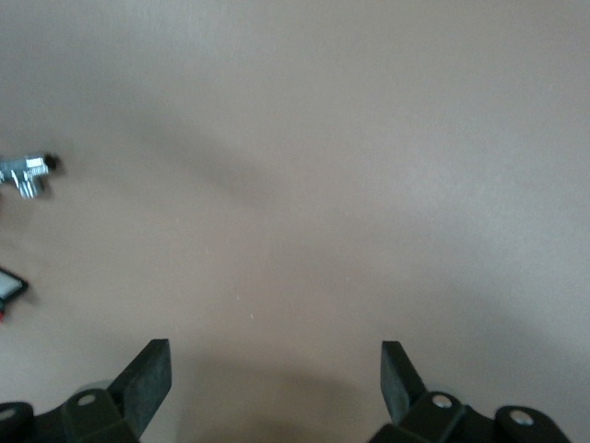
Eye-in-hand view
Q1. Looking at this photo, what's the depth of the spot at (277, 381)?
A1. Estimated at 40.5 centimeters.

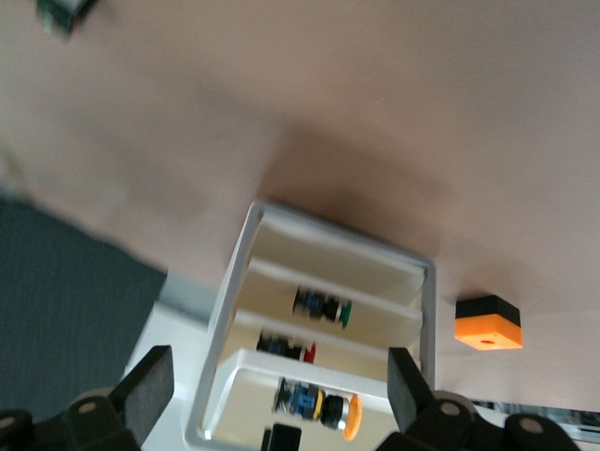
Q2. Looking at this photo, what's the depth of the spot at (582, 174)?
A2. Estimated at 33.1 centimeters.

